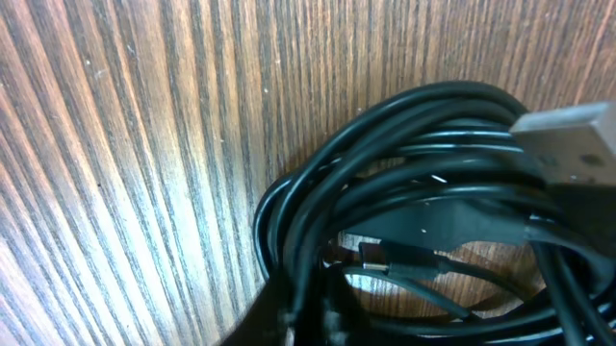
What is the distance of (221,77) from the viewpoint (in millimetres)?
79

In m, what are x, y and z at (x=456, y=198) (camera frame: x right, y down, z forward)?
(0.039, 0.007, 0.082)

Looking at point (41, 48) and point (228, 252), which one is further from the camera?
point (228, 252)

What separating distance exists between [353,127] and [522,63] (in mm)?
42

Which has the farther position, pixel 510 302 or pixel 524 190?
pixel 510 302

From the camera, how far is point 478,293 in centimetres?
10.6

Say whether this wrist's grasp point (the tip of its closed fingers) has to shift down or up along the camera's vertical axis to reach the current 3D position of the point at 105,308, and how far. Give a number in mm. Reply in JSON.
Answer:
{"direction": "down", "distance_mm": 20}

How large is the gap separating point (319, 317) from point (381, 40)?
7.2 centimetres

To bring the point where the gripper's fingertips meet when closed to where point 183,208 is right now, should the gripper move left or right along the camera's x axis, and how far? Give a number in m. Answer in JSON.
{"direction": "left", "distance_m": 0.038}

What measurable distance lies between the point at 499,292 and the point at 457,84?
0.077m

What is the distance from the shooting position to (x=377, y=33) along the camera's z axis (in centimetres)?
7.2

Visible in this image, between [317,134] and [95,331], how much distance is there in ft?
0.416

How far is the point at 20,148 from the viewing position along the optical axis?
0.091 meters

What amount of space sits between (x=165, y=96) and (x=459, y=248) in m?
0.097

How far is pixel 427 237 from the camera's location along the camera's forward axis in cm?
9.0

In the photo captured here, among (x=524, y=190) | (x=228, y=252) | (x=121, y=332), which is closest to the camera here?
(x=524, y=190)

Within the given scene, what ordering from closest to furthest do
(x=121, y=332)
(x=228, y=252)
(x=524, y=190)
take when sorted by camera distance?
(x=524, y=190) < (x=228, y=252) < (x=121, y=332)

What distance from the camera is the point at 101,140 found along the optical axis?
8.9 cm

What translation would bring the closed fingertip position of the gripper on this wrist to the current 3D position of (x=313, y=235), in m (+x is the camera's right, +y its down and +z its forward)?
(0.002, -0.017, -0.012)

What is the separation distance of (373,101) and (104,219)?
0.304 feet

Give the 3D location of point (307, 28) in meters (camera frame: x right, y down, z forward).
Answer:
(0.000, -0.034, 0.072)

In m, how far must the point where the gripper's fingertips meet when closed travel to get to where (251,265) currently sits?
0.022

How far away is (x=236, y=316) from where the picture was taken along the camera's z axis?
11.9 cm

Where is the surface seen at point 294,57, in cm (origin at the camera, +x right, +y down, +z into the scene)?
(-0.4, -2.8, 7.6)

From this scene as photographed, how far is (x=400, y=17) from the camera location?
0.231 feet

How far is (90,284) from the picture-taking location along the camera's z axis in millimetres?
116

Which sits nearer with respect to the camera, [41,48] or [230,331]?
[41,48]
